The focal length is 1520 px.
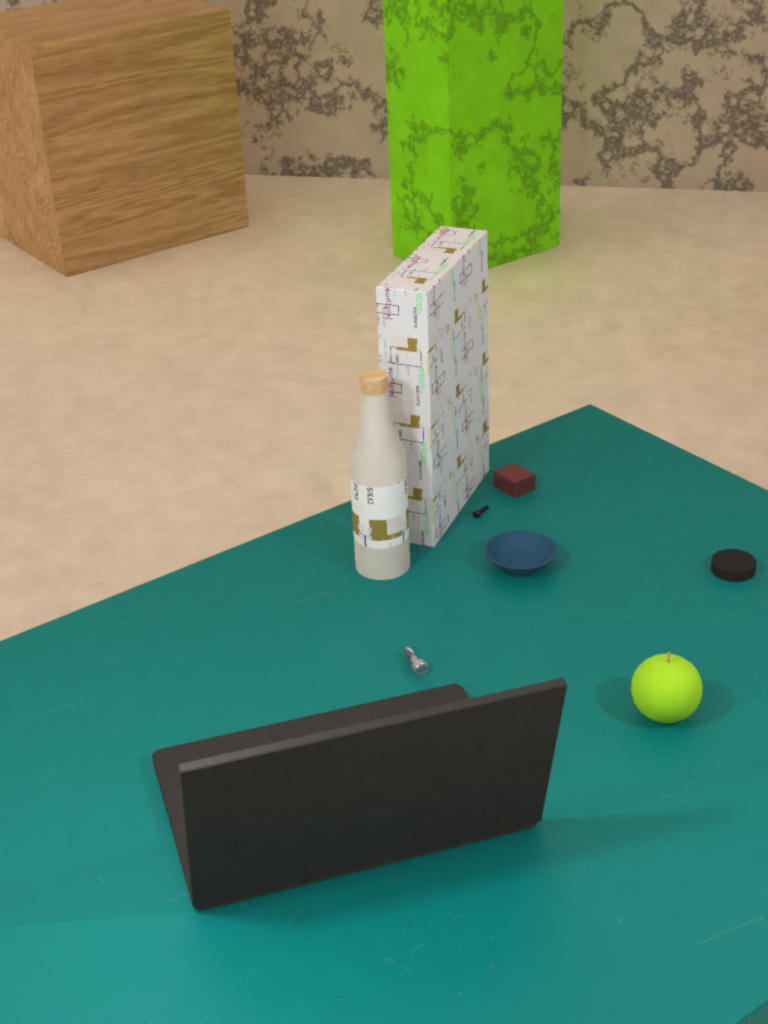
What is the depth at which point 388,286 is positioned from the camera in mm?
1562

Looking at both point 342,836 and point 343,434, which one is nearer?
point 342,836

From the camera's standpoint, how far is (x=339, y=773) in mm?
1155

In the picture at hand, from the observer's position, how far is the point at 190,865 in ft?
3.875

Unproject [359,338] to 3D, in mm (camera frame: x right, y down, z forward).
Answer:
(-62, -441, 3862)

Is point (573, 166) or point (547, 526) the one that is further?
point (573, 166)

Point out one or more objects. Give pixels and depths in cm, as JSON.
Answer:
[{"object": "bowl", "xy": [521, 551], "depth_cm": 167.5}, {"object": "bolt", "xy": [416, 663], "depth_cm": 148.7}]

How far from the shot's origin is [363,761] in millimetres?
1154

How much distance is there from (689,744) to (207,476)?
2014 millimetres

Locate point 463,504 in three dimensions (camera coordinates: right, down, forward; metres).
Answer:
(0.093, -0.009, 1.772)

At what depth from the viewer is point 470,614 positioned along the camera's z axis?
5.187ft

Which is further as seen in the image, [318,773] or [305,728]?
[305,728]

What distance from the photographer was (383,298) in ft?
5.138

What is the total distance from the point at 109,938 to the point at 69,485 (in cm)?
213.6

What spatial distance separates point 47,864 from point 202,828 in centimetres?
20.8

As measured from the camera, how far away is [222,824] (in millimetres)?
1156

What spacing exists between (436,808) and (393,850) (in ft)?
0.191

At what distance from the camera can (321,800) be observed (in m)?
1.173
